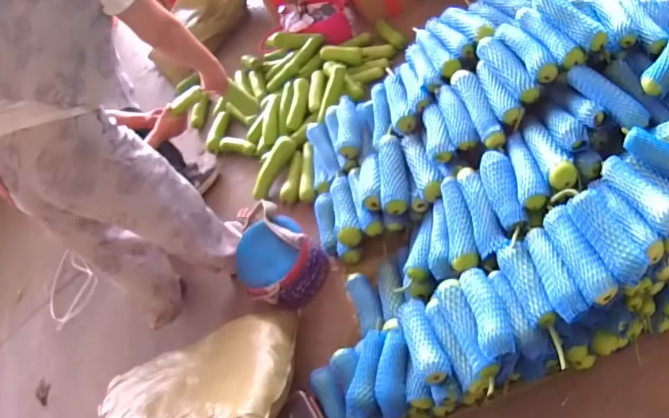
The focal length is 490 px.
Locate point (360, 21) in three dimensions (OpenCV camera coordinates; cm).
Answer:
(7.8, -79.2, 195.2)

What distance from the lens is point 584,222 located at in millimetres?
909

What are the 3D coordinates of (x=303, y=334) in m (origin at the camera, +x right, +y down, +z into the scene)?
(-0.099, 0.366, 1.408)

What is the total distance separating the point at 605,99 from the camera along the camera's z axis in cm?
97.8

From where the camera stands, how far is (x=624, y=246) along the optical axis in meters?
0.832

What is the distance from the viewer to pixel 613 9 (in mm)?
1029

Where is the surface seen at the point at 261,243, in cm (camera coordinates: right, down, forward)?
(-22.1, 10.0, 145.8)

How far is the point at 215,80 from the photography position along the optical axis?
132.7cm

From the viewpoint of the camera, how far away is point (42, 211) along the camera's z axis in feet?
3.521

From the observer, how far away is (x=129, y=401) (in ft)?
4.371

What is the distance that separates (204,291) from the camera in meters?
1.614

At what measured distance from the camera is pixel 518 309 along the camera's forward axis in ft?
3.152
